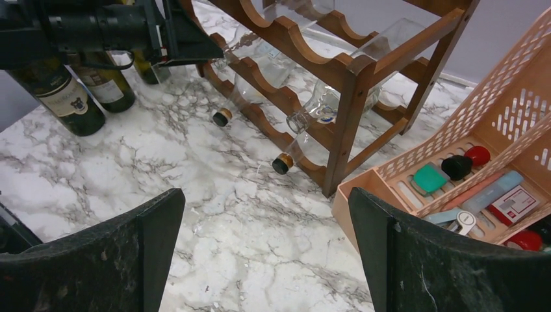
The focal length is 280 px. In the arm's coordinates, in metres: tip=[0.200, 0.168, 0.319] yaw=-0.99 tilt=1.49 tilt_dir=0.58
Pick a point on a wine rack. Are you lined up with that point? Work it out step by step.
Wine rack: at (351, 74)
Going straight down, the gripper lands at: (283, 295)
Offset right in the image ≈ 0.074 m
Offset up in the image ≈ 0.146 m
Image right, in the arm's axes = (cos(yaw), sin(yaw)) = (cos(-0.99), sin(-0.99)) = (0.549, -0.836)
Image up, in the arm's axes = (-sin(yaw), cos(yaw)) = (0.836, 0.549)
Move = offset right × image right + offset up × image up = 0.074 × (0.549, -0.836) + 0.146 × (0.836, 0.549) = (0.163, 0.018) m
Goal = tip + move = (0.200, 0.168) + (0.163, 0.018) = (0.363, 0.186) m
Distance to move = √(0.163² + 0.018²) = 0.164 m
Lined up (within 0.02 m)? 0.164 ≥ 0.02, so no
